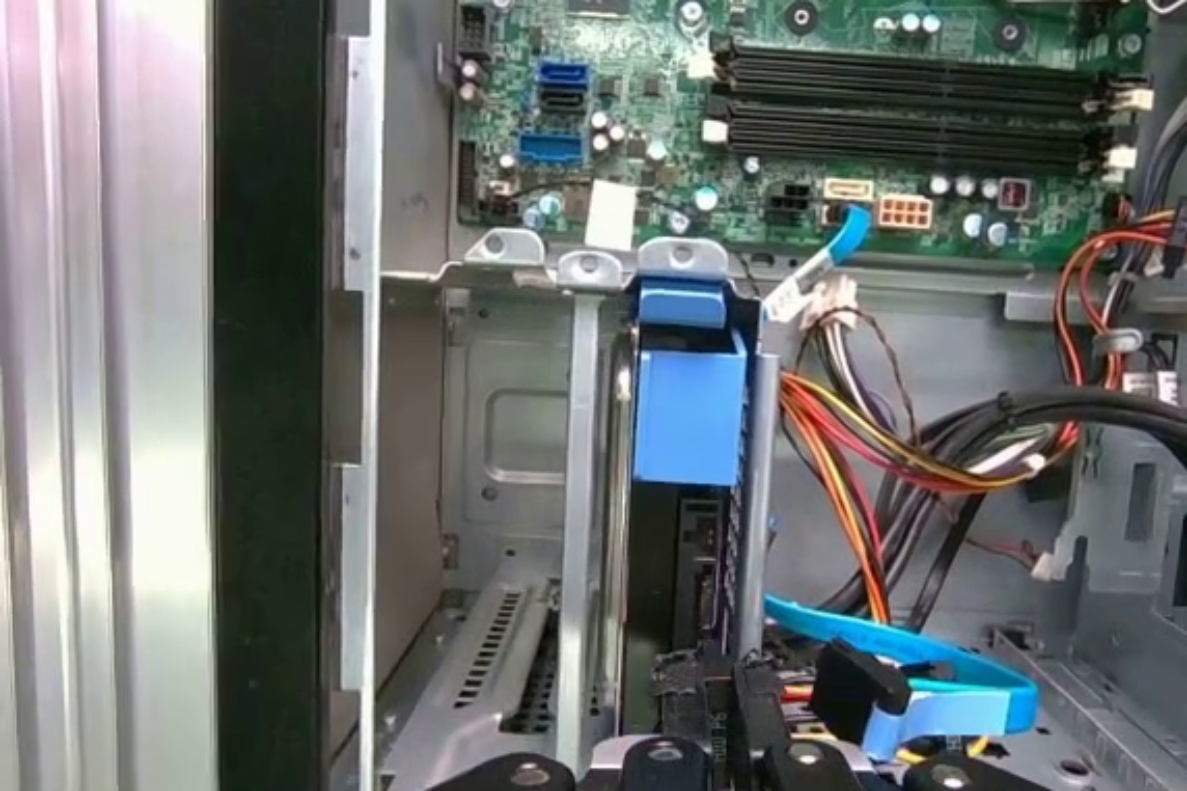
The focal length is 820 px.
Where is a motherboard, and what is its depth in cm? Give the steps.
Pixel: (768, 59)
Endpoints: (456, 52), (1142, 82)
Apparent span = √((1142 - 456)² + (82 - 52)²) = 687 px
Actual span ≈ 24.1 cm
Depth = focal length · actual span / apparent span = 820 · 24.1 / 687 = 28.8 cm
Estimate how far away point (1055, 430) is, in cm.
27.9
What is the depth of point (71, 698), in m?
0.331
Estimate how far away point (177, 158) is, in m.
0.310
